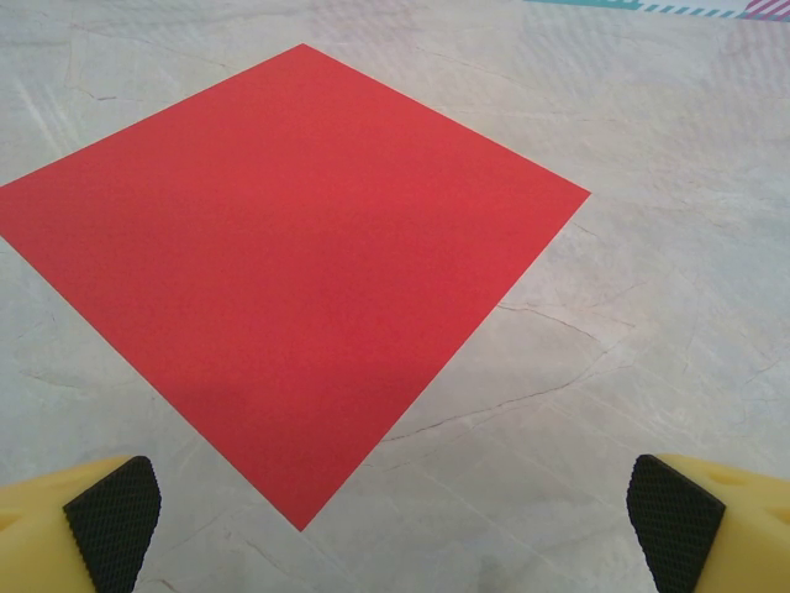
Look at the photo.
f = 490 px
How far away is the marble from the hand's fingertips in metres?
0.127
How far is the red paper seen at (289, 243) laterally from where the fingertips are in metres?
left by 0.040
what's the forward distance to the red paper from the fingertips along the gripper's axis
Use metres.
0.115
